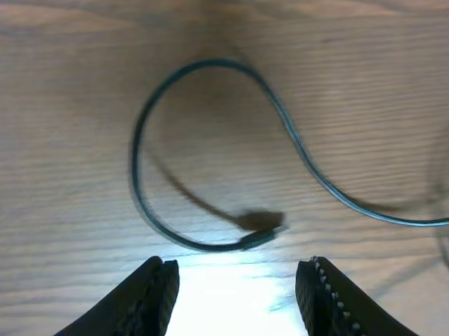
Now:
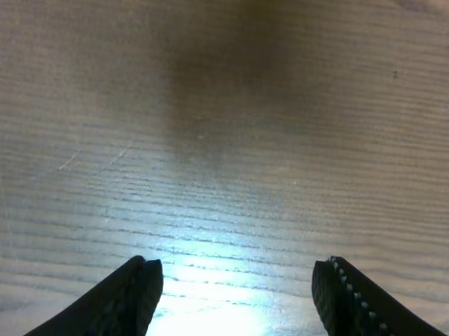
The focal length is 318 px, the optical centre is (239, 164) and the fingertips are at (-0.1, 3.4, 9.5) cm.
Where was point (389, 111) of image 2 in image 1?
[288, 102]
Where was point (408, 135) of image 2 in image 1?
[310, 119]
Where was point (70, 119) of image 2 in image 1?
[21, 164]
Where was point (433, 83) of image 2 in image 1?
[320, 71]
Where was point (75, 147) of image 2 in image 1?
[29, 187]
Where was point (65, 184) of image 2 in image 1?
[26, 219]
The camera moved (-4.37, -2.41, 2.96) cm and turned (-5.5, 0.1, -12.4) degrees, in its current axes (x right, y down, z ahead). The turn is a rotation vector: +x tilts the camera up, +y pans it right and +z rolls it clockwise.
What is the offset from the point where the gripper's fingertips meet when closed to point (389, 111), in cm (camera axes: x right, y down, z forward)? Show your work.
Match in image 1: (288, 102)
Lens distortion: small
Without the rotation = (288, 102) rotated by (5.5, -0.1, 12.4) degrees = (304, 82)
Parallax in x = 304 - 389 = -85 px
Pixels from centre = 304 - 239 = 65 px
Depth = (focal length * move right - pixels from centre * move ahead) / parallax = (318 * (-4.37) - 65 * 2.96) / (-85) = (-1389.66 - 192.4) / (-85) = -1582.06 / (-85) = 18.6 cm
Right of the camera = (x - centre x) * depth / focal length = (389 - 239) * 18.6 / 318 = 8.8 cm
Down from the camera = (y - centre y) * depth / focal length = (111 - 164) * 18.6 / 318 = -3.1 cm
Offset = (right, down, depth) - fingertips = (8.8, -3.1, 18.6) - (-0.1, 3.4, 9.5) = (8.9, -6.5, 9.1) cm
Would the fingertips close on that exact spot? no
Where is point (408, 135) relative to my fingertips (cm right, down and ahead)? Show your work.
Match in image 1: (310, 119)
Lens distortion: small
Without the rotation = (310, 119) rotated by (5.5, -0.1, 12.4) degrees = (322, 104)
Parallax in x = 322 - 408 = -86 px
Pixels from centre = 322 - 239 = 83 px
Depth = (focal length * move right - pixels from centre * move ahead) / parallax = (318 * (-4.37) - 83 * 2.96) / (-86) = (-1389.66 - 245.68) / (-86) = -1635.34 / (-86) = 19.0 cm
Right of the camera ~ 10.2 cm
Down from the camera ~ -1.7 cm
Offset = (right, down, depth) - fingertips = (10.2, -1.7, 19.0) - (-0.1, 3.4, 9.5) = (10.3, -5.1, 9.5) cm
Would the fingertips close on that exact spot? no
